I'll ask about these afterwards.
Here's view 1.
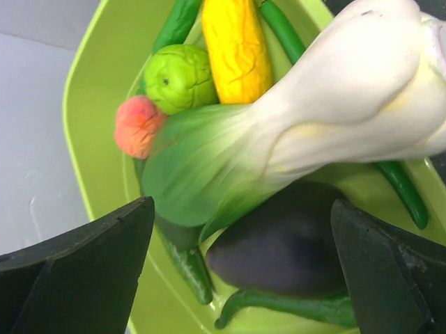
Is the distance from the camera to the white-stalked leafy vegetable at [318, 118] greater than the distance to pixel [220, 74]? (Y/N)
N
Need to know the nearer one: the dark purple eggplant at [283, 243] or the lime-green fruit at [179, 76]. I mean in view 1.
the dark purple eggplant
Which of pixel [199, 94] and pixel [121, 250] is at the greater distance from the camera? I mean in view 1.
pixel [199, 94]
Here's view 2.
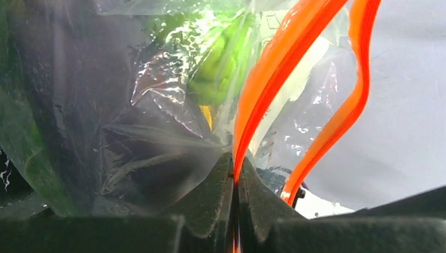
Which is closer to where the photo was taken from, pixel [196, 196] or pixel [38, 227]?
pixel [38, 227]
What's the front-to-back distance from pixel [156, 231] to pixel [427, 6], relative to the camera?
56.6 centimeters
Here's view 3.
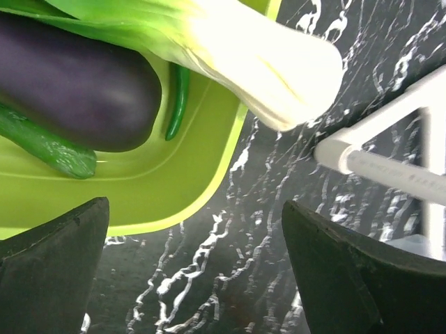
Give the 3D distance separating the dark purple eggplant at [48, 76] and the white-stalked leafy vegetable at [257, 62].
11.9 centimeters
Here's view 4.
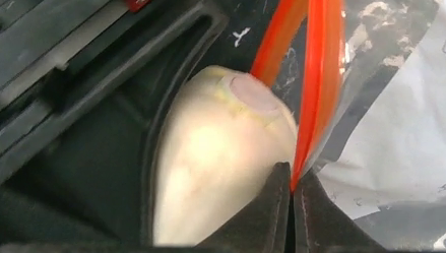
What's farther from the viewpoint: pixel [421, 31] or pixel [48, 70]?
pixel [421, 31]
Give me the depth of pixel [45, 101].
12.4 centimeters
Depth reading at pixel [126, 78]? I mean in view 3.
18.4 centimeters
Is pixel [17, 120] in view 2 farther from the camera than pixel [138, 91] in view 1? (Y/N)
N
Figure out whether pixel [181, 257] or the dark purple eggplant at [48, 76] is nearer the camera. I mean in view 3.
the dark purple eggplant at [48, 76]
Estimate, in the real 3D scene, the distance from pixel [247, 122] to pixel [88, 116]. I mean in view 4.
4.8 centimeters
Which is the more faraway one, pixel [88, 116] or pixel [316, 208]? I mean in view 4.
pixel [88, 116]
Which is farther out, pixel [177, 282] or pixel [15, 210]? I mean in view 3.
pixel [177, 282]
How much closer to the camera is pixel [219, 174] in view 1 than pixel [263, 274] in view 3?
22.8 centimeters
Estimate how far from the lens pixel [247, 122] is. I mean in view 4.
14.8 centimeters
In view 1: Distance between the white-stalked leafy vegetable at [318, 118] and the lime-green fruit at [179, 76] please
16.7 centimeters
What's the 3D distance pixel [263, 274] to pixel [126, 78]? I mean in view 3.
31.1 centimeters
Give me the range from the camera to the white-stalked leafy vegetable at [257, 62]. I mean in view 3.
16.5 centimeters
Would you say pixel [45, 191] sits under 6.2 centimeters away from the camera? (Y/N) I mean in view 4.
N
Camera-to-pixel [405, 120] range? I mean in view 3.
44.3 centimeters
